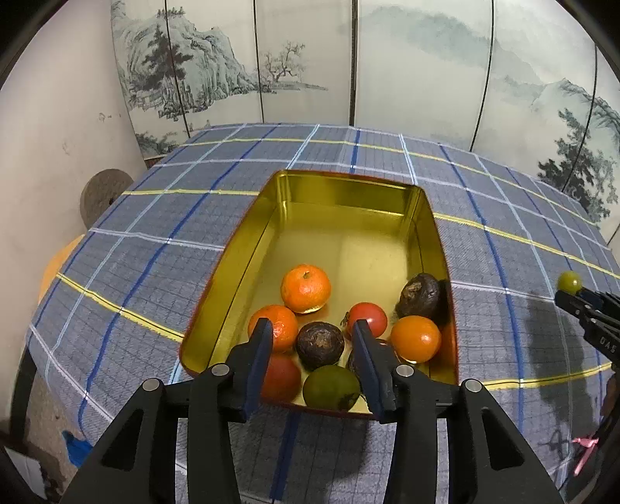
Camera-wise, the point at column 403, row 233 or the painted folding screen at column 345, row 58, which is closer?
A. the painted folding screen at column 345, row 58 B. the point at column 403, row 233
B
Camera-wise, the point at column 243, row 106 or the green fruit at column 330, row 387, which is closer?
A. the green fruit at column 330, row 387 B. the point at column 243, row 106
A
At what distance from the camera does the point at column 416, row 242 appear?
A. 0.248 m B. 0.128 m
A
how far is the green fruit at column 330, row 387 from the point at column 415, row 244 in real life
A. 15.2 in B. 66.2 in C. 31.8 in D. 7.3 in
D
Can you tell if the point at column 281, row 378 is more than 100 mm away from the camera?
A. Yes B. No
A
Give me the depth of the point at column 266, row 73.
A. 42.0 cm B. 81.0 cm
B
